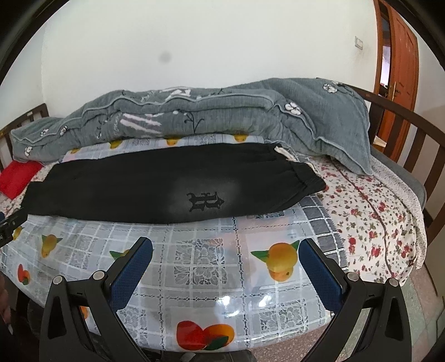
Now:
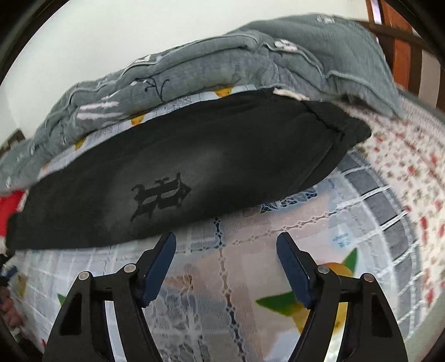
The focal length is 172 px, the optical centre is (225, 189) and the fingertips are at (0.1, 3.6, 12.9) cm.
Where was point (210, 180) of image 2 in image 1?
[233, 199]
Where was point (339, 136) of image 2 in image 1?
[303, 188]
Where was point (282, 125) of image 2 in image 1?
[273, 176]
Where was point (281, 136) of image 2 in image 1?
[271, 183]
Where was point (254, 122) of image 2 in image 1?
[258, 171]
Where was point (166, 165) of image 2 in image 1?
[207, 186]
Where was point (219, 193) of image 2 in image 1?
[237, 206]
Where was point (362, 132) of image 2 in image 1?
[318, 187]
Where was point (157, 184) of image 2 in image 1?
[203, 195]
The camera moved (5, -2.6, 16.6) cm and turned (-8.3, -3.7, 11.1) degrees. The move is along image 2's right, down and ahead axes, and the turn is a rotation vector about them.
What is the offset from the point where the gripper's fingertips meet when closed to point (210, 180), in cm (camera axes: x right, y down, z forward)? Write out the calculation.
Same point in image 1: (233, 199)
Lens distortion: small
Corrected for the turn = (233, 199) rotated by (8.3, 3.7, -11.1) degrees = (244, 171)
Shift in x = 244 − 210 = 34 px
Pixels from centre = 244 − 225 = 19 px
Depth = (focal length × move right − pixels from centre × move ahead) / shift = (172 × 5 − 19 × 16.6) / 34 = (860 − 315.4) / 34 = 544.6 / 34 = 16.0 cm
Right of the camera = (x − centre x) × depth / focal length = (210 − 225) × 16.0 / 172 = -1.4 cm
Down from the camera = (y − centre y) × depth / focal length = (180 − 189) × 16.0 / 172 = -0.8 cm
From the fingertips = (right, down, depth) − fingertips = (-1.4, -0.8, 16.0) − (0.1, 3.6, 12.9) = (-1.5, -4.4, 3.1) cm
Would the fingertips close on that exact spot? no
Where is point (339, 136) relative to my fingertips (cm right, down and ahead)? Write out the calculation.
Same point in image 1: (303, 188)
Lens distortion: too large to triangulate
Estimated depth ≈ 15.7 cm
Right of the camera ≈ 12.8 cm
Down from the camera ≈ -5.9 cm
From the fingertips = (right, down, depth) − fingertips = (12.8, -5.9, 15.7) − (0.1, 3.6, 12.9) = (12.7, -9.5, 2.8) cm
Would the fingertips close on that exact spot? no
